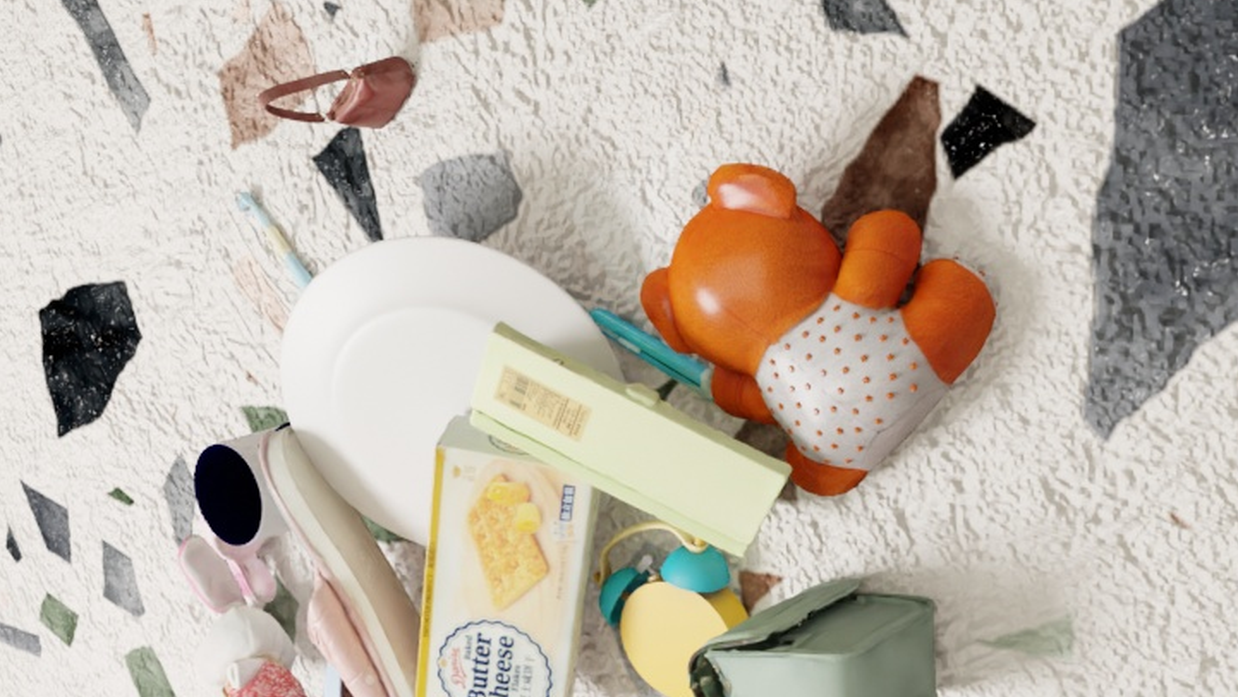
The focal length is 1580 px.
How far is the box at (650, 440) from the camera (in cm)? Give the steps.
Opposite edges: (480, 367), (770, 511)
Real span ≈ 19.0 cm
Span in pixels = √((770 − 480)² + (511 − 367)²) = 324 px
Depth = focal length × real span / span in pixels = 1580 × 19.0 / 324 = 92.7 cm
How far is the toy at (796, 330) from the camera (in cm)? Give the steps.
Opposite edges: (708, 181), (940, 400)
Real span ≈ 17.8 cm
Span in pixels = √((940 − 708)² + (400 − 181)²) = 319 px
Depth = focal length × real span / span in pixels = 1580 × 17.8 / 319 = 88.2 cm
